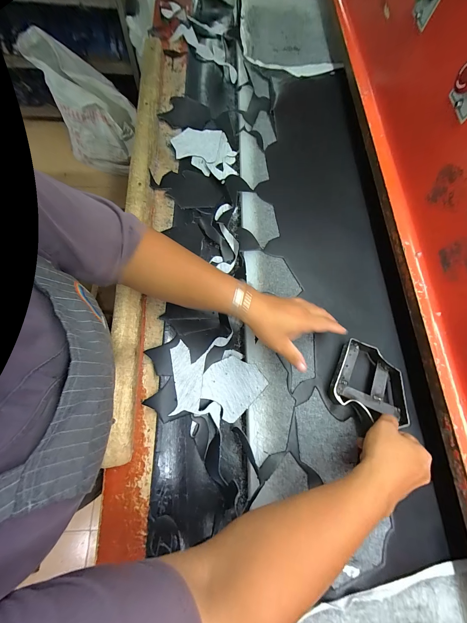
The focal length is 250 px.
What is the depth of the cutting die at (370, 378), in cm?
40.0
